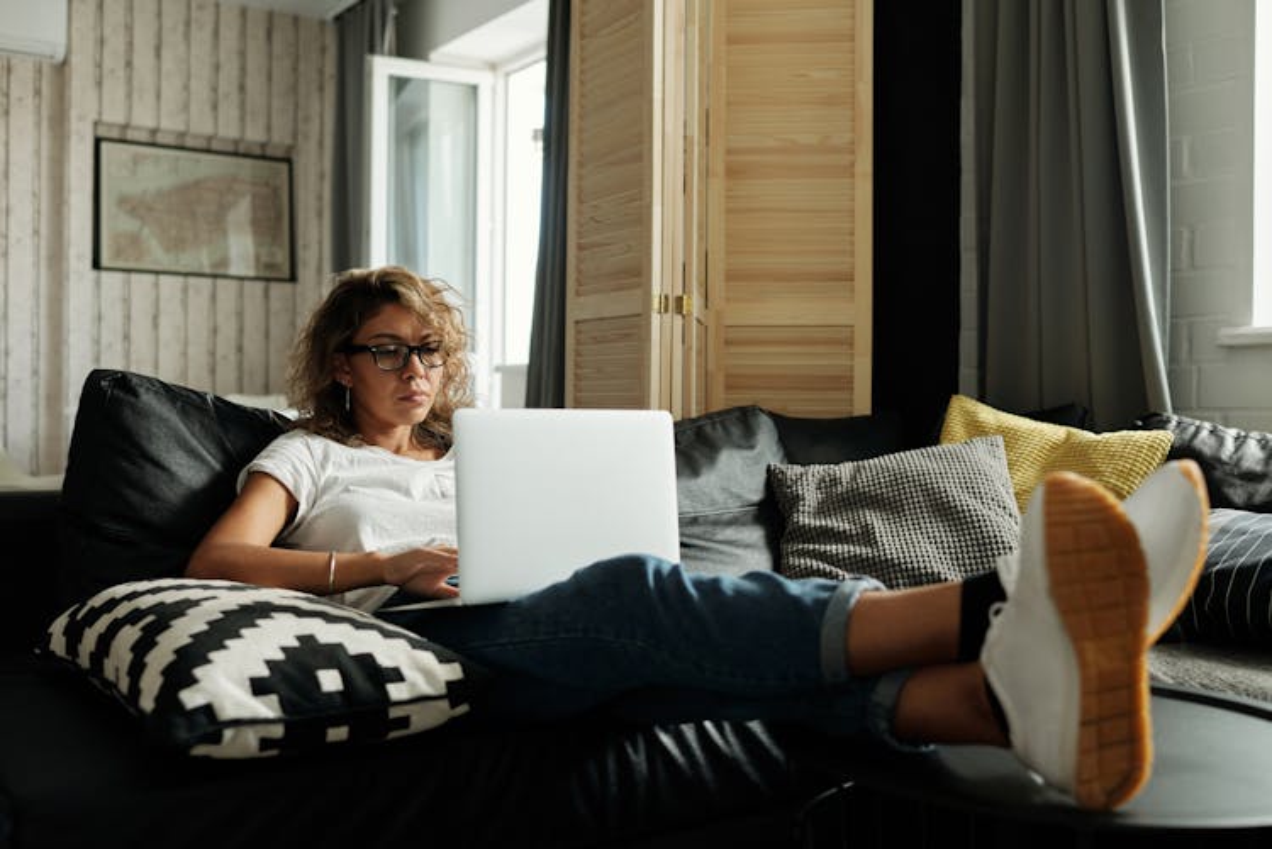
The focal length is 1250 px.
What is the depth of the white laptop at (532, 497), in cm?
150.6
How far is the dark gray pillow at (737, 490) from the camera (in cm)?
238.3
